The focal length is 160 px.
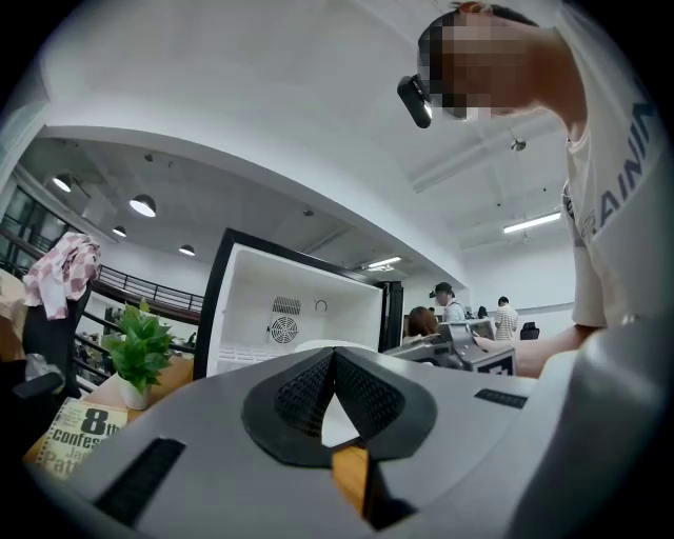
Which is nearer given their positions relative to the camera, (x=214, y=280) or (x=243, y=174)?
(x=214, y=280)

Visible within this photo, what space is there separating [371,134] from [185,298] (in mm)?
6441

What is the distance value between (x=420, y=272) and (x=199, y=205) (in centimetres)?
605.2

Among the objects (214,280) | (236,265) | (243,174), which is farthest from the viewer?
(243,174)

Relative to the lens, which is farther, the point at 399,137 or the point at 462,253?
the point at 462,253

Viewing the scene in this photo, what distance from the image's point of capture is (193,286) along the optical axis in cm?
415.5

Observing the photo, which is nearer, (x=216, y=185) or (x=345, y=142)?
(x=345, y=142)

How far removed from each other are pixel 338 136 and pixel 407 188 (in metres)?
1.389

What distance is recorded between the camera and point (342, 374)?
0.306 ft

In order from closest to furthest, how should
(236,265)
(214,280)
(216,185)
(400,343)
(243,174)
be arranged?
(214,280) → (236,265) → (400,343) → (243,174) → (216,185)

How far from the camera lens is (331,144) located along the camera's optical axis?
160.4cm

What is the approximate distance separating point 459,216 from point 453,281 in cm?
150.8

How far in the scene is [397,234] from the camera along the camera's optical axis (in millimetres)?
1976

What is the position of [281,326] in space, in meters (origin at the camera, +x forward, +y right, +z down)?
(0.445, -0.153, 0.169)

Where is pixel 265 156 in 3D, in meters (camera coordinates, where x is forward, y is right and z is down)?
(1.130, -0.577, -0.975)

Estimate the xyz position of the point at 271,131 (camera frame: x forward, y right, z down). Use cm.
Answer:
(119.9, -60.7, -136.1)

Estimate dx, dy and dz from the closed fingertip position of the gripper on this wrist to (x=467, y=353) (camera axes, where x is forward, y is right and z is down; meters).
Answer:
(0.046, 0.165, 0.055)

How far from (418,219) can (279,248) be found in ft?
8.996

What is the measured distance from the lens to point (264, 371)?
70mm

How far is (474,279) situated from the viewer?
10.888ft

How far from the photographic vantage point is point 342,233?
345.1cm

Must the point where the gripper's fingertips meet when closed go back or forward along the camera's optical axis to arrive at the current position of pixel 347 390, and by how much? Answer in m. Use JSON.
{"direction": "back", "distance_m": 0.023}

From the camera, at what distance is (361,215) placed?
1.633m

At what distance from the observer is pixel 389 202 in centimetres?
201.0

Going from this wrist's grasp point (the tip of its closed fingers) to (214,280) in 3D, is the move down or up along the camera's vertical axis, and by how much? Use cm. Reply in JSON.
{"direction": "up", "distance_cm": 3.7}

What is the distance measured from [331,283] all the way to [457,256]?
14.159 ft

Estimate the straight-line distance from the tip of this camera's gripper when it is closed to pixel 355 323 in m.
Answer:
0.373
